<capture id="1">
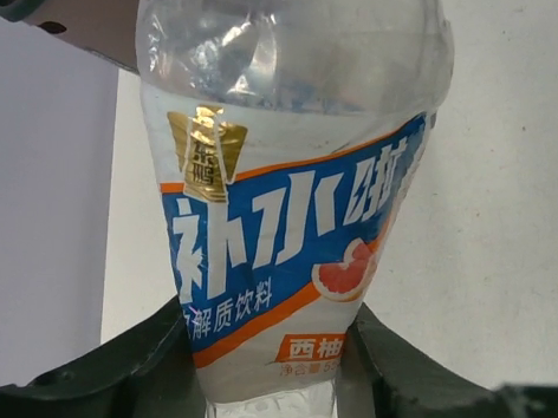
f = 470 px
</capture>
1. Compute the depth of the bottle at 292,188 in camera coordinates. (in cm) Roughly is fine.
9 cm
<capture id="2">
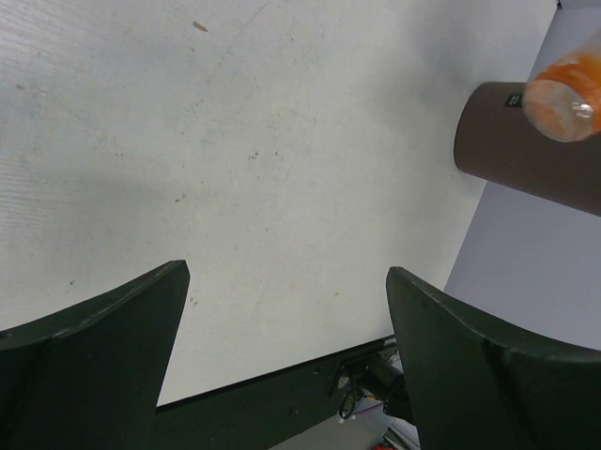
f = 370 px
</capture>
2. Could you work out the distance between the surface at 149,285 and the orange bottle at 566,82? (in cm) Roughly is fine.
34 cm
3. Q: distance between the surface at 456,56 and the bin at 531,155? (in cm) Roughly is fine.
18 cm
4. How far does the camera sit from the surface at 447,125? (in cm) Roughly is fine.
58 cm
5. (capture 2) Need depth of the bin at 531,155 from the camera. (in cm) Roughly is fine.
53 cm
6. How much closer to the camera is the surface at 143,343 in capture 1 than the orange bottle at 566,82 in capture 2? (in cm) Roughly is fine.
20 cm
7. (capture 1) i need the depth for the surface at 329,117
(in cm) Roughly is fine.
8 cm
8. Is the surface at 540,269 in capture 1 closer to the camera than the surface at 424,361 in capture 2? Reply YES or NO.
NO
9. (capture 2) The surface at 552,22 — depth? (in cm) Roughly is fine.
77 cm
